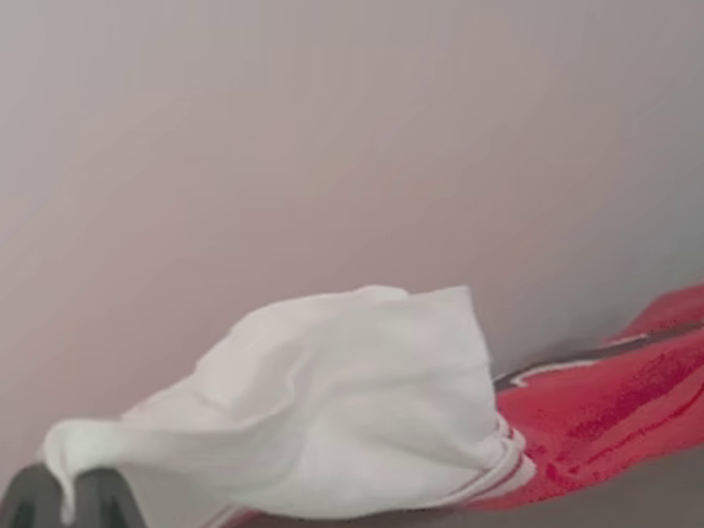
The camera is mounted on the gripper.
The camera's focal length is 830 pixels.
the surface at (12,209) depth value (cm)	32.7
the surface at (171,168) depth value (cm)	36.1
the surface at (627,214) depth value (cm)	55.9
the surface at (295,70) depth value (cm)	36.9
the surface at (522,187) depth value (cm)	49.3
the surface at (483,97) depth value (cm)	43.9
